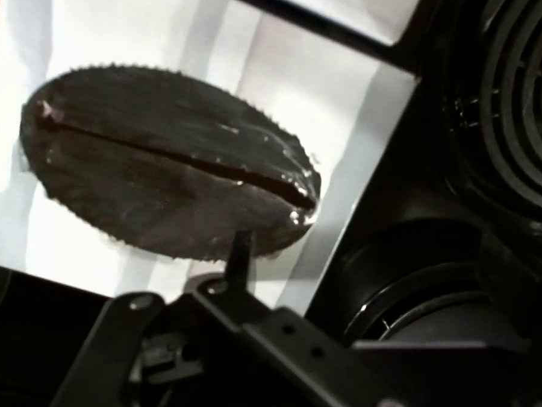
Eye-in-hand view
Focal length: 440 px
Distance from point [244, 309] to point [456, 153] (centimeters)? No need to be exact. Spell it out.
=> twenty-three centimetres
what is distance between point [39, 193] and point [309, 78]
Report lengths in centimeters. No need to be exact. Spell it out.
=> ten centimetres
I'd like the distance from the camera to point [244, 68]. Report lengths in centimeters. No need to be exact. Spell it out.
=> thirteen centimetres
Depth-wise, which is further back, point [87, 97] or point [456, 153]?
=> point [456, 153]
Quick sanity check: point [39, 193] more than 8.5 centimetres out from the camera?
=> yes
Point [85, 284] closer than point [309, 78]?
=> no
